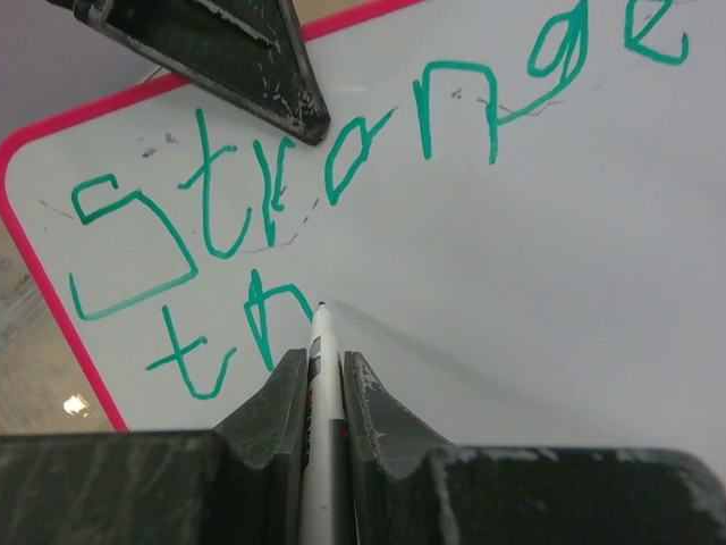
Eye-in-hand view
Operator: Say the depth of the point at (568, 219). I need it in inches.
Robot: 8 in.
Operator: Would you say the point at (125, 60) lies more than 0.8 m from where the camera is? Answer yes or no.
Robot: No.
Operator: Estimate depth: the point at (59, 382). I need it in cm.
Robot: 40 cm.
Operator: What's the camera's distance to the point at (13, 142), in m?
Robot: 0.18 m.
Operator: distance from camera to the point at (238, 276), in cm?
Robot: 20 cm.
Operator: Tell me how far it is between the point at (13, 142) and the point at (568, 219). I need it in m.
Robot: 0.21 m.
